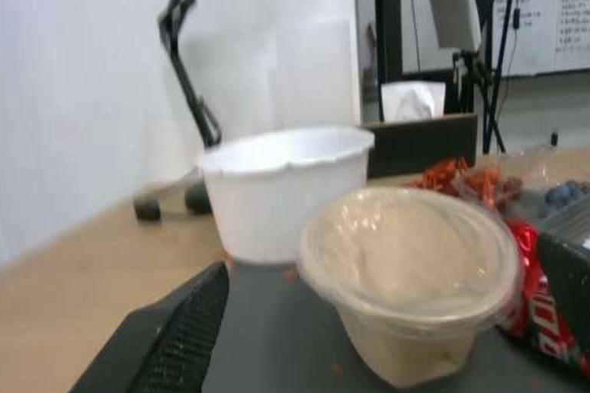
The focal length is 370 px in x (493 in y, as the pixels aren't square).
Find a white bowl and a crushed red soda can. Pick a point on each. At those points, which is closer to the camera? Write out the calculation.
White bowl: pixel (289, 190), depth: about 38.5 cm
Crushed red soda can: pixel (543, 315), depth: about 24.1 cm
Depths: 24.1 < 38.5
Closer: crushed red soda can
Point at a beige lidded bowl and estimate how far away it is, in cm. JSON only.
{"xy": [410, 278], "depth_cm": 27.2}
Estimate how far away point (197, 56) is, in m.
0.779
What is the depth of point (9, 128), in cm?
81.2
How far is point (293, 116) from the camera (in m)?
0.769
